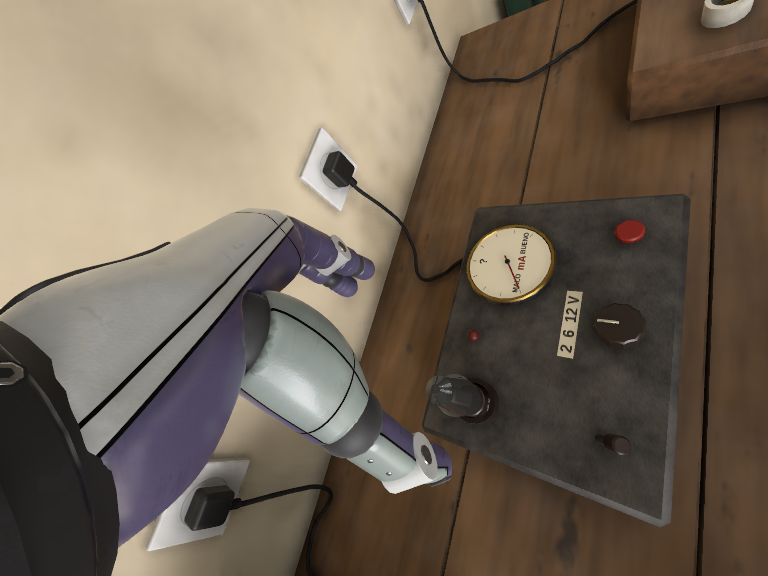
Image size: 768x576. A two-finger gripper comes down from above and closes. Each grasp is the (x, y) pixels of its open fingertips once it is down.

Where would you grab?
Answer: [[581, 325], [659, 332]]

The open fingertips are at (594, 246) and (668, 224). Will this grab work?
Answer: Yes

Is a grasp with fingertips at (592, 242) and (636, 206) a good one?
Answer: No

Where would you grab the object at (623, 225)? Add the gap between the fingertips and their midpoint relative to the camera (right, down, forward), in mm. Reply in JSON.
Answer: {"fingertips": [[602, 236], [658, 234]], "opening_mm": 46, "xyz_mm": [247, -53, 326]}

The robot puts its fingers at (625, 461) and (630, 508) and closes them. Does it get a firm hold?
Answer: No

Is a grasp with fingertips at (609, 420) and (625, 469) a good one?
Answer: Yes

